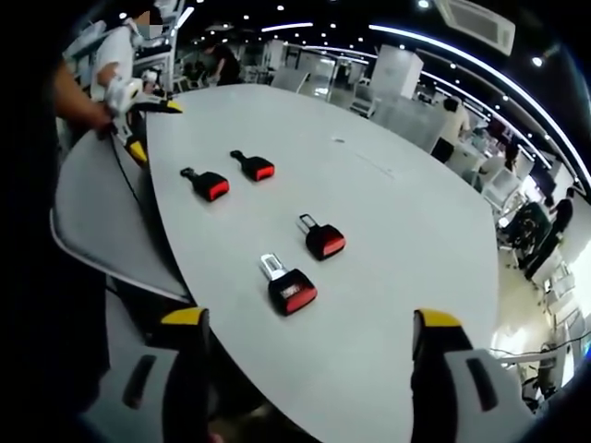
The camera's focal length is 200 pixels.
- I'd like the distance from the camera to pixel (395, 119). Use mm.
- 1023 millimetres
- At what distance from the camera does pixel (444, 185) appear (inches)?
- 24.4 inches
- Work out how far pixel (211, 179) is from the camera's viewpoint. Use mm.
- 334 millimetres
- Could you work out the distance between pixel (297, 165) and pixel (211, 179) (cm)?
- 21.9 centimetres
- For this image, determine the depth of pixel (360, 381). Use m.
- 0.173 metres
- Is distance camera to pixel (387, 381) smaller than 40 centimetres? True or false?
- true
